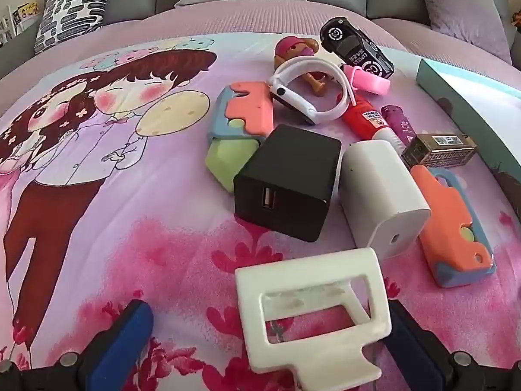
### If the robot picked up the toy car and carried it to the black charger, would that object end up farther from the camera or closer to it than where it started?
Closer

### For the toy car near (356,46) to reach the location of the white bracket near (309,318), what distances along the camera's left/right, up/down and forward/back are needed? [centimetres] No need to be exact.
Left 6 cm, then down 18 cm, then back 7 cm

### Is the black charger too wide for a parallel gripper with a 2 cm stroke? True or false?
True

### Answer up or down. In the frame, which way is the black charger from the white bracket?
Up

